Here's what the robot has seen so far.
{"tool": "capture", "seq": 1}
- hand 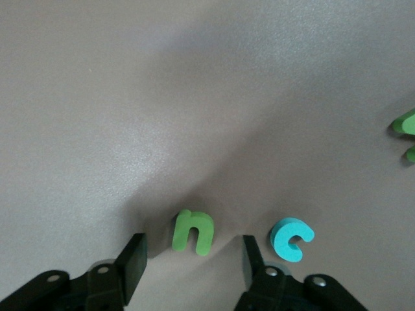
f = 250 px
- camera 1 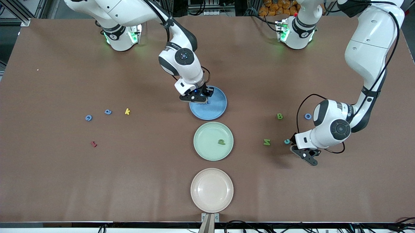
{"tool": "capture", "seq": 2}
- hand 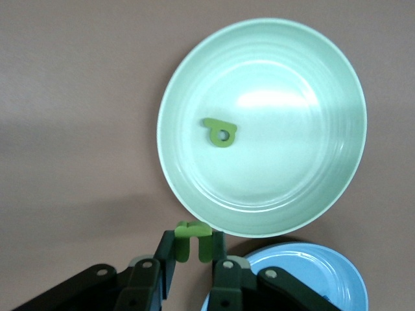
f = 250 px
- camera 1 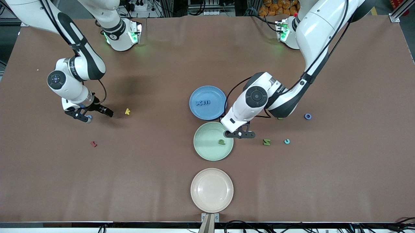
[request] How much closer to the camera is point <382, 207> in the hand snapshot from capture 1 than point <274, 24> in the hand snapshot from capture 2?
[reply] 55 mm.
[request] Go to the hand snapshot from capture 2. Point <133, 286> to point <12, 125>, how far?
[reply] 201 mm.
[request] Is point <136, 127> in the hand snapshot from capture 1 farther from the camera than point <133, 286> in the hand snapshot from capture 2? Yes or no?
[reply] Yes.
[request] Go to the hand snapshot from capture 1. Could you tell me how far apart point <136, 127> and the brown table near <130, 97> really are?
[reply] 17 mm.
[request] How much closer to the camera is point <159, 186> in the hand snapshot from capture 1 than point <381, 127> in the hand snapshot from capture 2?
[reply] 120 mm.
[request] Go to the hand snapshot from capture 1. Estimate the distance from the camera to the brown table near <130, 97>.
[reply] 144 mm.
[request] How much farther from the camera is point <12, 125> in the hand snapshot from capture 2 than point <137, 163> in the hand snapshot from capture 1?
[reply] 69 mm.
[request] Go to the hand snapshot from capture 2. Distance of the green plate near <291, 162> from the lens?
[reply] 259 mm.
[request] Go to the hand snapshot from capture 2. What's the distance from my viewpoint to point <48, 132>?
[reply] 224 mm.
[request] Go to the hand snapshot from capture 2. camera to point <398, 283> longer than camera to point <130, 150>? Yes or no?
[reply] Yes.
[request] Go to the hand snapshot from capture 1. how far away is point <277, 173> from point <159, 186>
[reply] 72 mm.
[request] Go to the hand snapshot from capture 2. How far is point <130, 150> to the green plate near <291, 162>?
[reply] 162 mm.
